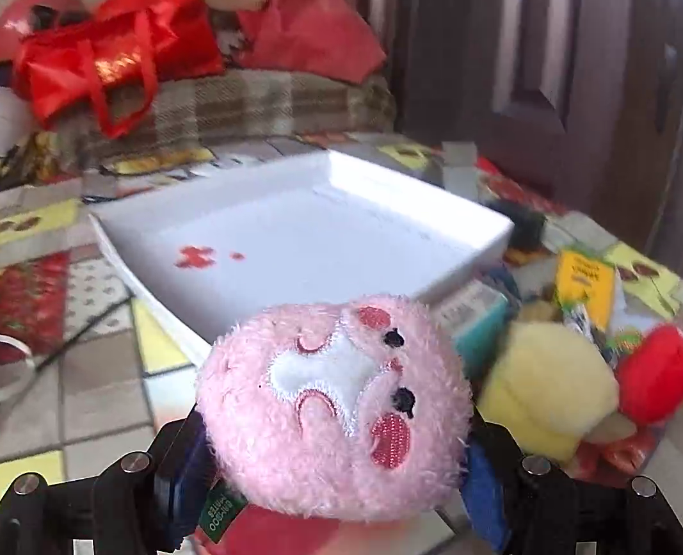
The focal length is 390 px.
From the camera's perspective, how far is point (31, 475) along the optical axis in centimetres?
5.8

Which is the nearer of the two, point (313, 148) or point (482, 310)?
point (482, 310)

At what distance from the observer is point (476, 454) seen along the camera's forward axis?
0.265ft

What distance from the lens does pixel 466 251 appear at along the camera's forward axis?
36.2 centimetres

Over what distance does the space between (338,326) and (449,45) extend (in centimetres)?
97.2

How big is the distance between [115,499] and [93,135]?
2.422 ft

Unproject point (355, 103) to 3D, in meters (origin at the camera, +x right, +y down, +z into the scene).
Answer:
(0.031, -0.365, 0.771)

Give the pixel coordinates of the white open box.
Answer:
(312, 239)

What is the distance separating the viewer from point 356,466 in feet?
0.239

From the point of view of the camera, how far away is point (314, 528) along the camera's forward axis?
0.463ft

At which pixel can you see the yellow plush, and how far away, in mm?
(546,386), 155 mm

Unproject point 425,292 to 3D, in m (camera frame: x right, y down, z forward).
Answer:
(0.051, 0.009, 0.237)

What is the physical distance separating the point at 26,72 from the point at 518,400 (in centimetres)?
83.4

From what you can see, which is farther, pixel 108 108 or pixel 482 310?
pixel 108 108

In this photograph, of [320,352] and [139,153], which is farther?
[139,153]

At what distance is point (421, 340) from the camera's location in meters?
0.089

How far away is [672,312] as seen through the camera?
298 mm

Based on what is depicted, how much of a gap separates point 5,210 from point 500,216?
24.35 inches

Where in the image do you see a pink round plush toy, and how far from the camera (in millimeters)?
[335, 408], 76 millimeters

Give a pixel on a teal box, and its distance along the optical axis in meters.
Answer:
[474,315], 0.199 meters

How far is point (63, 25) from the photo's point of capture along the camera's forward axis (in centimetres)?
52.1
